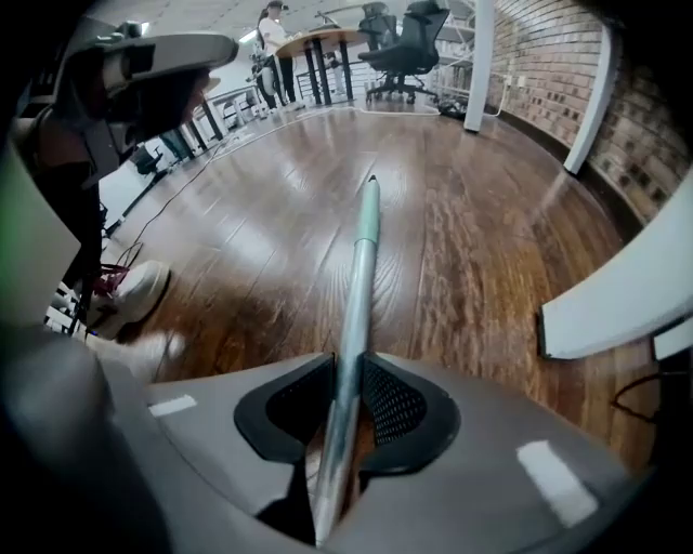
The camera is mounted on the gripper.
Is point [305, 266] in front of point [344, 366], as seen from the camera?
no
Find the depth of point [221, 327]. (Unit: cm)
14.7 cm
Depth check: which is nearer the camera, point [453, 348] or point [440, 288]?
point [453, 348]
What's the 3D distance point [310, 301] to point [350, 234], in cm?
9.0 cm
